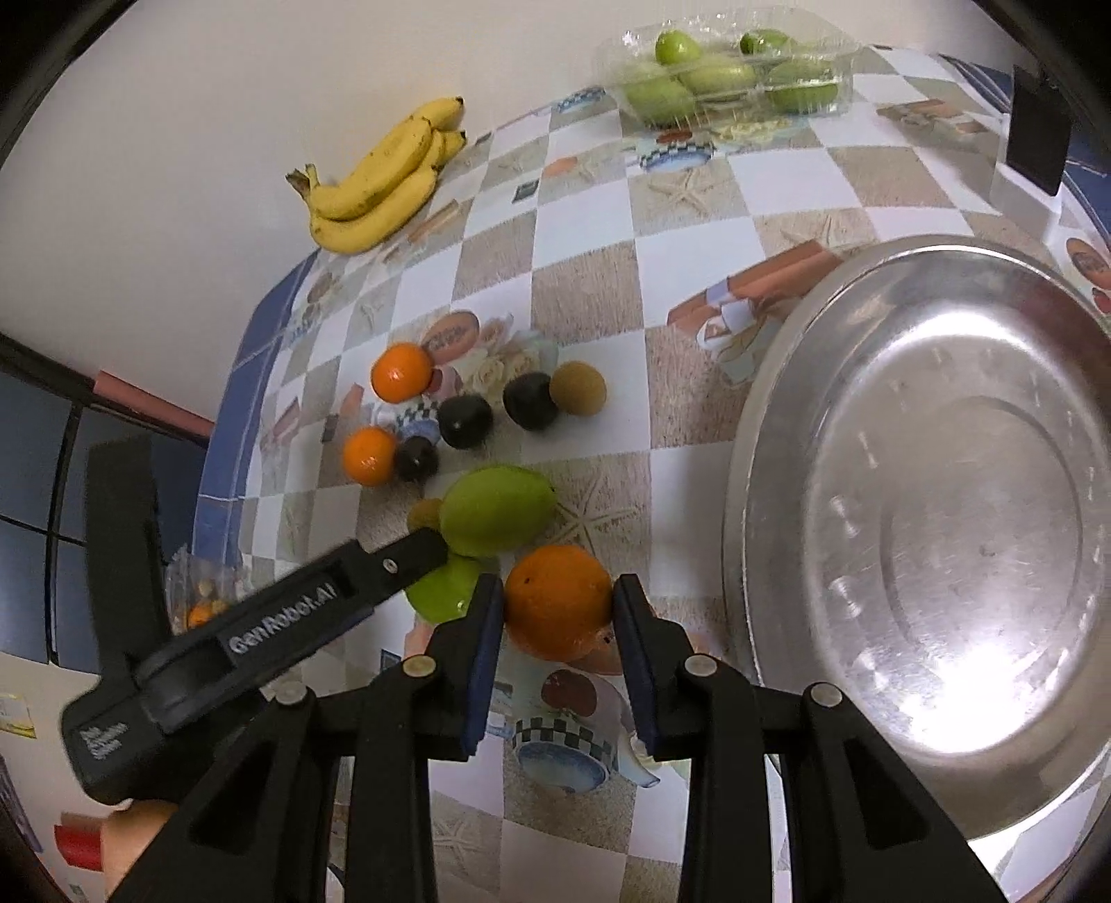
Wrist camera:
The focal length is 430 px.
Q: A hand reaching in from which edge of the photo is less likely to knock the silver tray seen at (916, 547), right or left?
A: left
Q: If a grasp were aimed at the exact centre of this view, on which side of the gripper would the silver tray seen at (916, 547) be, right or left?
A: right
